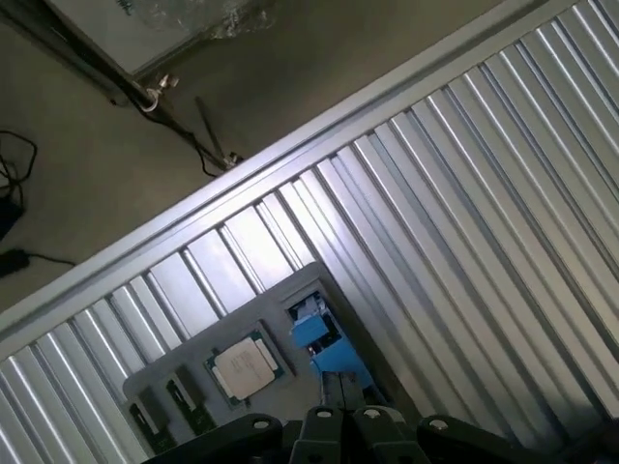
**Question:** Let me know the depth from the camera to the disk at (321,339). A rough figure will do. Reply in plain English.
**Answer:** It's roughly 182 mm from the lens.

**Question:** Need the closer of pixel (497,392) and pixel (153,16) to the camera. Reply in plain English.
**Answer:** That would be pixel (497,392).

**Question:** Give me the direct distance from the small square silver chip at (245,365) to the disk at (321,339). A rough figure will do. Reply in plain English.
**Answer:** About 153 mm, straight-line.

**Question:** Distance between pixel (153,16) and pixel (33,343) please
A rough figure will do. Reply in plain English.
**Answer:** It comes to 1004 mm.

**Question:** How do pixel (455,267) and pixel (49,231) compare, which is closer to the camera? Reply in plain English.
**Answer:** It's pixel (455,267).

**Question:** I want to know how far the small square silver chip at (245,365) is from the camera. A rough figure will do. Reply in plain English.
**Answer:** The camera is 312 mm from the small square silver chip at (245,365).

